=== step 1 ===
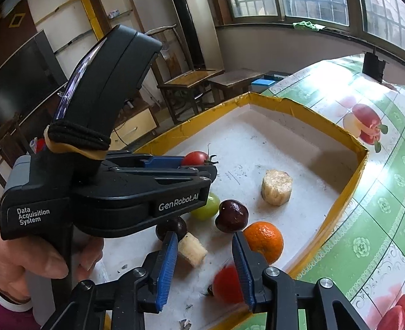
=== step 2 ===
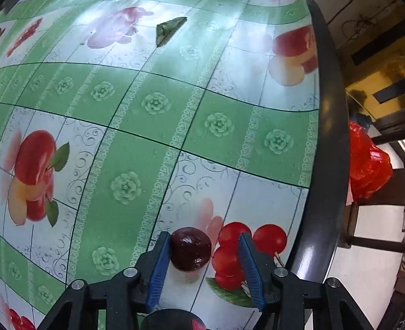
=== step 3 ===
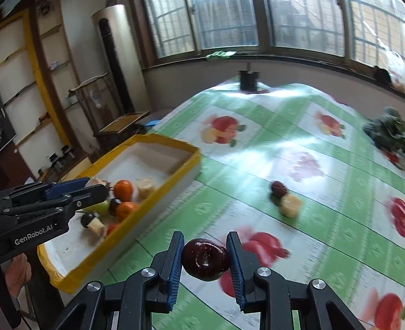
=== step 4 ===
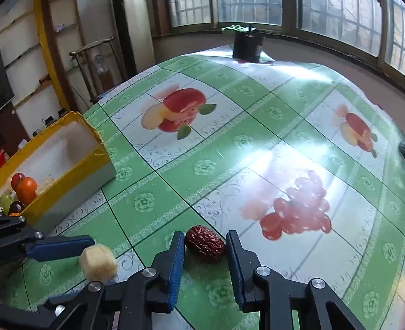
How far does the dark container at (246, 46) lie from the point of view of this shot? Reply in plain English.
Seen from the camera, the dark container at (246, 46) lies at a depth of 301 mm.
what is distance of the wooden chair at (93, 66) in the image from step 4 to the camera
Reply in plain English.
The wooden chair at (93, 66) in the image from step 4 has a depth from the camera of 1247 mm.
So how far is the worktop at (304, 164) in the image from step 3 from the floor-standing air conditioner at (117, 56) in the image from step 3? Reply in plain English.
The estimated distance from the floor-standing air conditioner at (117, 56) in the image from step 3 to the worktop at (304, 164) in the image from step 3 is 1860 mm.
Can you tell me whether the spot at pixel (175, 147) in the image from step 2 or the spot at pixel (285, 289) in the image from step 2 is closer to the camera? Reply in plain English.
For the spot at pixel (175, 147) in the image from step 2 versus the spot at pixel (285, 289) in the image from step 2, closer to the camera is the spot at pixel (285, 289) in the image from step 2.
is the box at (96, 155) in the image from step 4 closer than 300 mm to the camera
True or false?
true
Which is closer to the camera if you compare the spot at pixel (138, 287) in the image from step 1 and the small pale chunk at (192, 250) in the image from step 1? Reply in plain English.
From the camera's viewpoint, the closer of the spot at pixel (138, 287) in the image from step 1 and the small pale chunk at (192, 250) in the image from step 1 is the spot at pixel (138, 287) in the image from step 1.
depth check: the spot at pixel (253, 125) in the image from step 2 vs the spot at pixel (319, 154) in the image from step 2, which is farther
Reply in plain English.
As for the spot at pixel (253, 125) in the image from step 2 and the spot at pixel (319, 154) in the image from step 2, the farther away is the spot at pixel (253, 125) in the image from step 2.
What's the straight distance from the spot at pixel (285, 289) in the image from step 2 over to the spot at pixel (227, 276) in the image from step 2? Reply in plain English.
From the spot at pixel (285, 289) in the image from step 2 to the spot at pixel (227, 276) in the image from step 2 it is 72 mm.
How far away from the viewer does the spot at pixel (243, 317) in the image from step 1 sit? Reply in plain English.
The z-distance from the camera to the spot at pixel (243, 317) in the image from step 1 is 72 mm.
